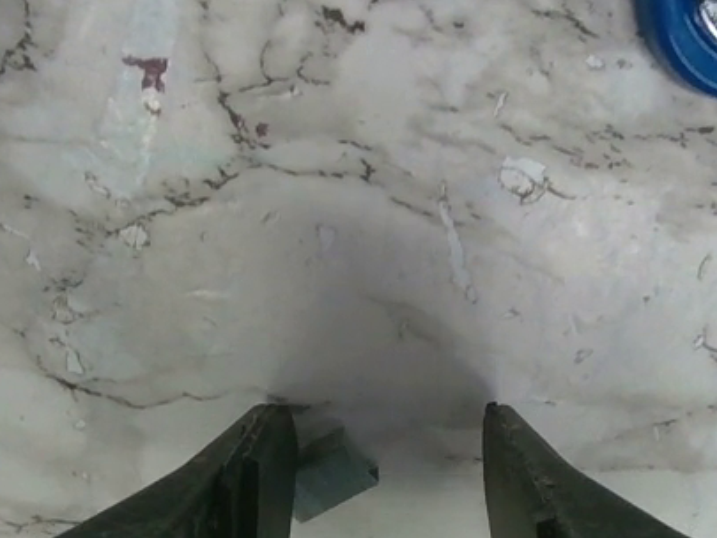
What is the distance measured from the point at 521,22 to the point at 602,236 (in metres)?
0.039

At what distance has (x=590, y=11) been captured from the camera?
0.118 metres

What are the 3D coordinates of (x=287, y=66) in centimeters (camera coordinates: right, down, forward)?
(-1.1, -3.1, 12.3)

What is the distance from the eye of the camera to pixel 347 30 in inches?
4.75

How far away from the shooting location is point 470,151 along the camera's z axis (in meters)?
0.128

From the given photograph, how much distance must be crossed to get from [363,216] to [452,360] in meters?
0.033

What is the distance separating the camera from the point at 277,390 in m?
0.149

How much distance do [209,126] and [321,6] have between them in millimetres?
26

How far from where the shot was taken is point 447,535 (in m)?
0.164

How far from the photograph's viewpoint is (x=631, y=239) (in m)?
0.133

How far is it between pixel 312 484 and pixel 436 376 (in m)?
0.035

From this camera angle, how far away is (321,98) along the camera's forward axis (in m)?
0.125

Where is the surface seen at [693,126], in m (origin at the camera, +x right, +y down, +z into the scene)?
(0.055, -0.023, 0.124)

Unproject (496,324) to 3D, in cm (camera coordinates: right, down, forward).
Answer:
(2.6, 1.0, 14.1)

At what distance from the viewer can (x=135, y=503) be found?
3.76 inches

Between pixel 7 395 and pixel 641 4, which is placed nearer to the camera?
pixel 641 4

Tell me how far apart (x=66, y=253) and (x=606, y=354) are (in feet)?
0.329

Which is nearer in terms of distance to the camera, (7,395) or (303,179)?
(303,179)

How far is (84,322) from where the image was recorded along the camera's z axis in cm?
14.4

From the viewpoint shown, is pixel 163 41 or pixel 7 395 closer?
pixel 163 41
